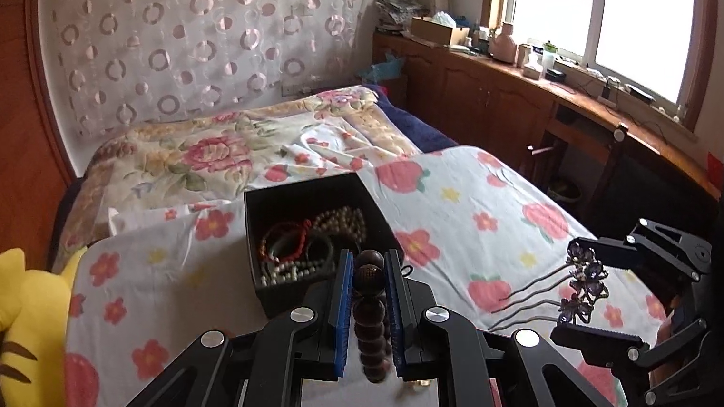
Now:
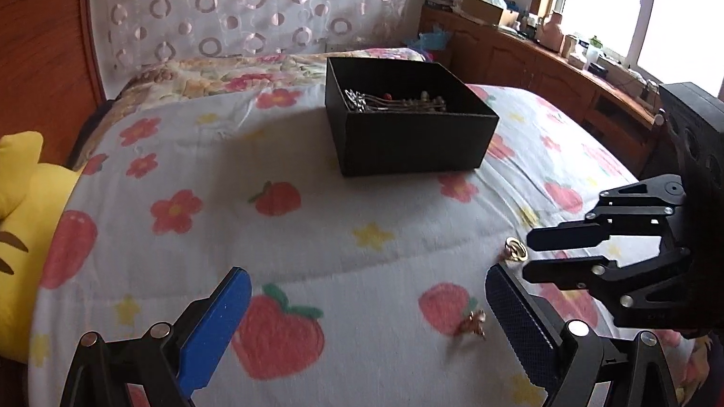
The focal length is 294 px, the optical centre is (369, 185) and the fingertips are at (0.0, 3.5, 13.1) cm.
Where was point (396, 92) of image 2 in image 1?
[319, 207]
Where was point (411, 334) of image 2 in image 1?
out of view
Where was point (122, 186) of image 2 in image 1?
[104, 330]
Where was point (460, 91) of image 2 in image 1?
[374, 215]
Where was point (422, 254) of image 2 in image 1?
[335, 389]
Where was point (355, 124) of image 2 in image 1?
[264, 294]
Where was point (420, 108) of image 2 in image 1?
[336, 236]
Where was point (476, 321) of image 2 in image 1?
out of view
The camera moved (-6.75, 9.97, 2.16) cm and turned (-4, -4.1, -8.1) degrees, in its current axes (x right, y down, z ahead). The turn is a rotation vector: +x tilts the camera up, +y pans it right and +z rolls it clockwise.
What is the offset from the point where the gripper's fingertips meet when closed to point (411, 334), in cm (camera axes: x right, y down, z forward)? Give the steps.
In image 1: out of view, so can't triangulate
Estimated depth ≈ 13.9 cm
Right of the camera ≈ 2.2 cm
Down from the camera ≈ 7.8 cm
From the fingertips = (right, down, depth) - fingertips = (2.2, 7.8, 13.9) - (0.0, 3.5, 13.1) = (2.2, 4.3, 0.8) cm
Would closing now pinch that exact spot? no
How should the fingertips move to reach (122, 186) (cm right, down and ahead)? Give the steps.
In image 1: (104, 330)
Lens distortion: too large to triangulate
Estimated depth ≈ 18.5 cm
Right of the camera ≈ -21.1 cm
Down from the camera ≈ 0.1 cm
From the fingertips = (right, down, depth) - fingertips = (-21.1, 0.1, 18.5) - (0.0, 3.5, 13.1) = (-21.1, -3.4, 5.4) cm
Would closing now pinch that exact spot? no
